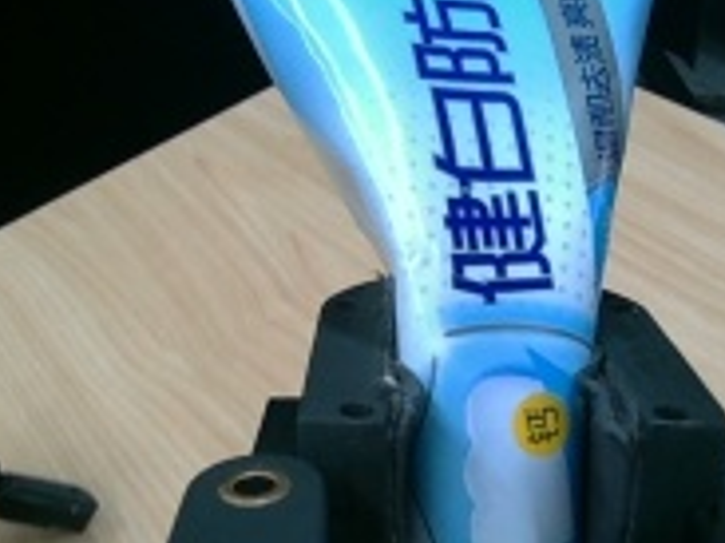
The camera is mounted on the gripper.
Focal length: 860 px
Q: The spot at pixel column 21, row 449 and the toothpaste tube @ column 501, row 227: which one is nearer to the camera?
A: The toothpaste tube @ column 501, row 227.
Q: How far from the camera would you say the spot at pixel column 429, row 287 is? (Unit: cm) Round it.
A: 9 cm.
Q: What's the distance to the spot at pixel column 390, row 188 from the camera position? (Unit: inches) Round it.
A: 4 in.
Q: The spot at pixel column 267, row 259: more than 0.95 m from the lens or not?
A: No.
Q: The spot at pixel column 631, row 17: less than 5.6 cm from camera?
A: No.
